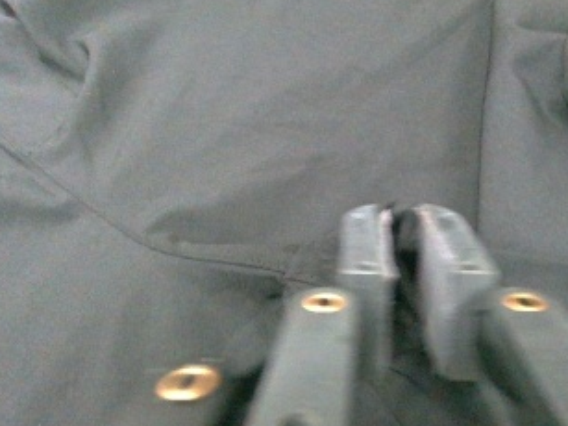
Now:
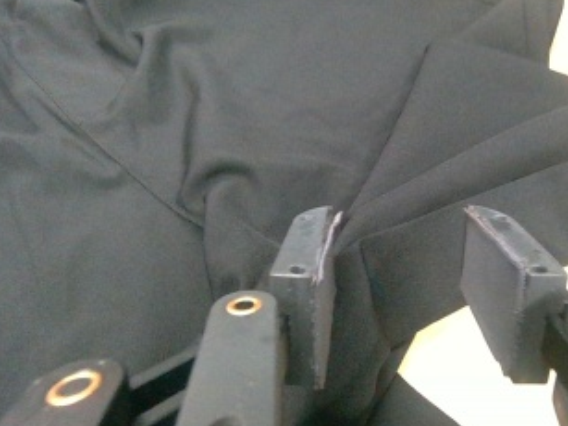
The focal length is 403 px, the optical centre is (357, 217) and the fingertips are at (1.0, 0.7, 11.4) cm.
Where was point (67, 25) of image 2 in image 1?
[4, 43]
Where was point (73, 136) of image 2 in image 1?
[21, 167]
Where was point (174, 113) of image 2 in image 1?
[132, 133]
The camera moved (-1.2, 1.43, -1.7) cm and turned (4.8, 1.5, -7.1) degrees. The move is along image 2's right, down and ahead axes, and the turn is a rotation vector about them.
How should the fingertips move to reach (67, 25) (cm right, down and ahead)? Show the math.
Match in image 1: (4, 43)
Lens distortion: small
Without the rotation = (4, 43) rotated by (-4.8, -1.5, 7.1) degrees = (20, 37)
Shift in x = 20 − 67 = -47 px
Pixels from centre = 20 − 357 = -337 px
Depth = (focal length × move right − pixels from centre × move ahead) ÷ shift = (403 × (-1.2) − (-337) × (-1.7)) ÷ (-47) = (-483.6 − 572.9) ÷ (-47) = -1056.5 ÷ (-47) = 22.5 cm
Right of the camera ≈ -16.4 cm
Down from the camera ≈ -10.9 cm
From the fingertips = (right, down, depth) − fingertips = (-16.4, -10.9, 22.5) − (1.0, 0.7, 11.4) = (-17.4, -11.6, 11.1) cm
Between the fingers? no
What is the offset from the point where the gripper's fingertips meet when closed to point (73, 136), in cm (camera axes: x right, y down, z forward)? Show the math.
Match in image 1: (21, 167)
Lens distortion: small
Without the rotation = (21, 167) rotated by (-4.8, -1.5, 7.1) degrees = (14, 158)
Shift in x = 14 − 73 = -59 px
Pixels from centre = 14 − 357 = -343 px
Depth = (focal length × move right − pixels from centre × move ahead) ÷ shift = (403 × (-1.2) − (-343) × (-1.7)) ÷ (-59) = (-483.6 − 583.1) ÷ (-59) = -1066.7 ÷ (-59) = 18.1 cm
Right of the camera ≈ -12.9 cm
Down from the camera ≈ -3.7 cm
From the fingertips = (right, down, depth) − fingertips = (-12.9, -3.7, 18.1) − (1.0, 0.7, 11.4) = (-13.9, -4.4, 6.7) cm
Between the fingers? no
